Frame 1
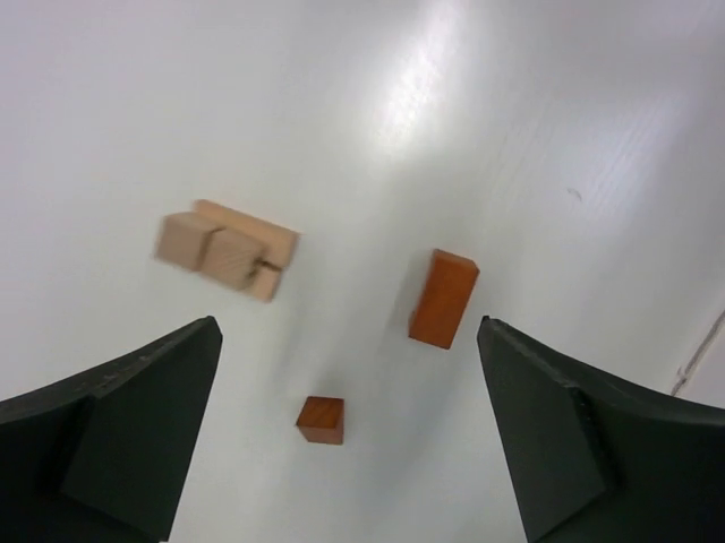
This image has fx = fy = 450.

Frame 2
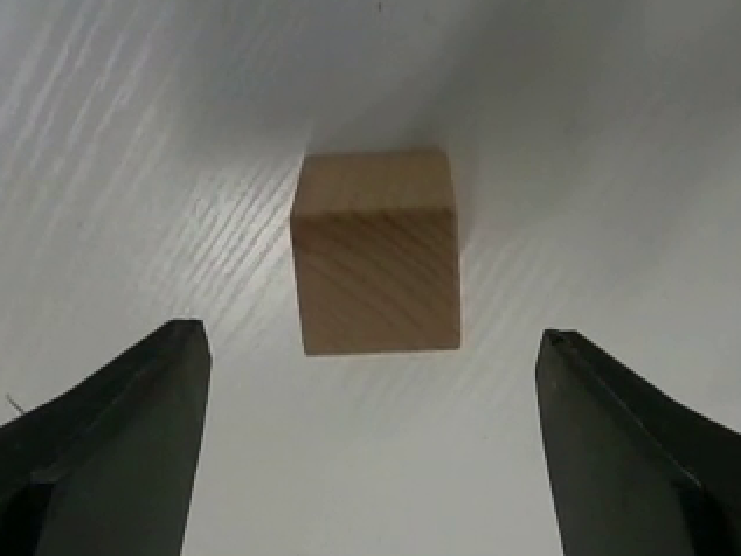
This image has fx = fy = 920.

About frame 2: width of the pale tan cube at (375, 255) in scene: 2.9 cm.
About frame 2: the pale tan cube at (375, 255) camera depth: 16.3 cm.
